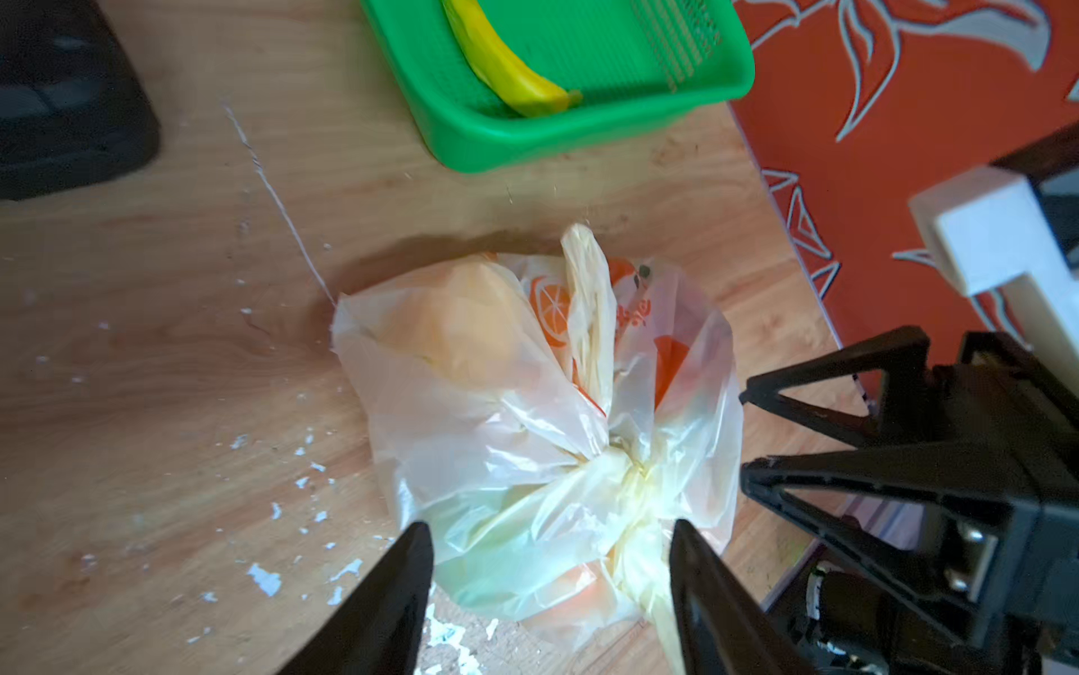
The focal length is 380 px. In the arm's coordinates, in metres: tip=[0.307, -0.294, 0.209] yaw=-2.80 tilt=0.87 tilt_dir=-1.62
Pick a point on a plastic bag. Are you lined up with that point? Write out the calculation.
Plastic bag: pixel (541, 376)
Spot straight below the gripper: (453, 501)
Offset right in the image ≈ 0.040 m
Offset up in the image ≈ 0.059 m
Image right, in the arm's axes = (cos(yaw), sin(yaw)) = (cos(-2.80), sin(-2.80)) = (-0.942, -0.335)
Image up, in the arm's axes = (-sin(yaw), cos(yaw)) = (0.335, -0.942)
Move = offset right × image right + offset up × image up = 0.040 × (-0.942, -0.335) + 0.059 × (0.335, -0.942) = (-0.018, -0.069) m
New position = tip + move = (0.307, -0.294) + (-0.018, -0.069) = (0.289, -0.363) m
Distance to move = √((-0.018)² + (-0.069)²) = 0.071 m
Lined up (within 0.02 m)? 0.071 ≥ 0.02, so no
